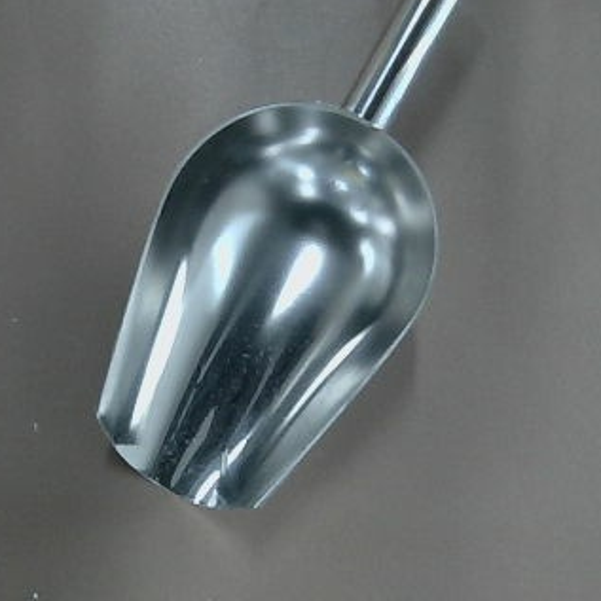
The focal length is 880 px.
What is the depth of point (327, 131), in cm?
29.8
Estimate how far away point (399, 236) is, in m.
0.303
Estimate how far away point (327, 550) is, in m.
0.325
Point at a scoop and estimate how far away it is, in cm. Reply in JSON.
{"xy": [285, 273], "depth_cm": 31.4}
